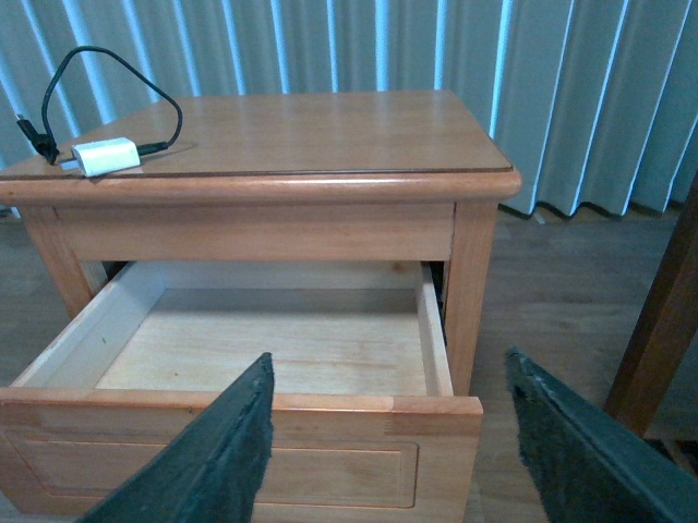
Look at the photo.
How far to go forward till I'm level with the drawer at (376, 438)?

~116mm.

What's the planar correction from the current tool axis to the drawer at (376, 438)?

Right: 10mm / down: 173mm.

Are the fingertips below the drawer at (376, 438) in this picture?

No.

